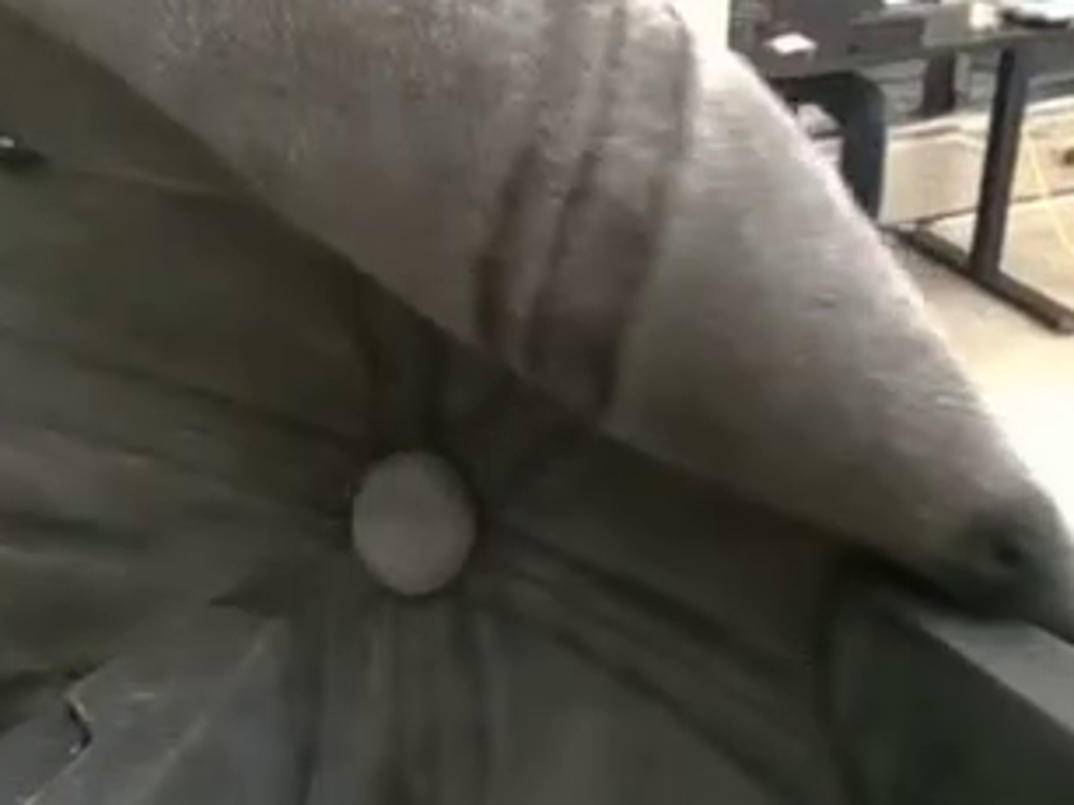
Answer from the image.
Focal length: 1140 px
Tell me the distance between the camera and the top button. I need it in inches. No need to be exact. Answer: about 4 inches
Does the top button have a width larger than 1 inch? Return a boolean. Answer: false
